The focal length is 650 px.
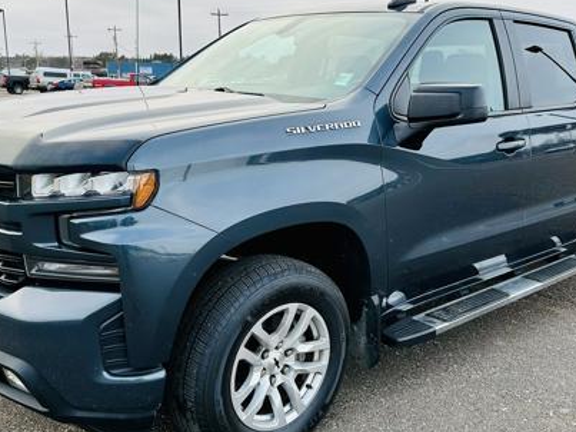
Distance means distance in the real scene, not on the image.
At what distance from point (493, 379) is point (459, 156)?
1.18 m

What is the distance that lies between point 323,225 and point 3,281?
122 cm

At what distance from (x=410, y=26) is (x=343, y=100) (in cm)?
65

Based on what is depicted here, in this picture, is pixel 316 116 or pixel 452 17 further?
pixel 452 17

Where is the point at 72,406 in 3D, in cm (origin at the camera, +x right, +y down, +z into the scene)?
(-72, 64, 219)

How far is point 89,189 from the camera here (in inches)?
83.4

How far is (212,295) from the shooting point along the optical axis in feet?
7.87

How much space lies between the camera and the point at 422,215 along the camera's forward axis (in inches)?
118

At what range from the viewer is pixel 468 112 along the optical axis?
2736mm

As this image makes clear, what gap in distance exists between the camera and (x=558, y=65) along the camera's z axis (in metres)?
4.08

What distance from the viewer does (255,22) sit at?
418 cm

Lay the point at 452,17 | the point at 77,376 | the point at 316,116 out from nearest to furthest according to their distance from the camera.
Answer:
the point at 77,376, the point at 316,116, the point at 452,17

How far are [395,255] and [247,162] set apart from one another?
2.99 feet

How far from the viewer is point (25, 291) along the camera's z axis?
219 cm

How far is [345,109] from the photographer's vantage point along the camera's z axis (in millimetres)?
2717

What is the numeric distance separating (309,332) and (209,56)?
2.04 metres

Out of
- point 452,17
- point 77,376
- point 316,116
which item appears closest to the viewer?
point 77,376

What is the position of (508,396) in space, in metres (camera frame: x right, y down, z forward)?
(1.08, 0.89, 3.16)

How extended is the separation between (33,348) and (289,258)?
3.35 ft

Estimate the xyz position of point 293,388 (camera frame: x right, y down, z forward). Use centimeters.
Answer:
(2, 70, 265)

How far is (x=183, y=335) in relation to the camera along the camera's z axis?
2369 mm

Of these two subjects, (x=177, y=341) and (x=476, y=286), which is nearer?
(x=177, y=341)
